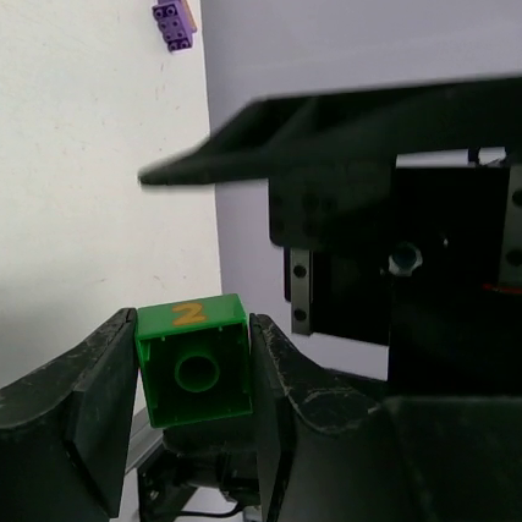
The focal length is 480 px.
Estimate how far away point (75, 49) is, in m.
0.443
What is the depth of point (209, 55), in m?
0.823
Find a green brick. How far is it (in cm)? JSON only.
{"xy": [192, 342], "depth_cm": 13.5}
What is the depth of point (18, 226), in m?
0.370
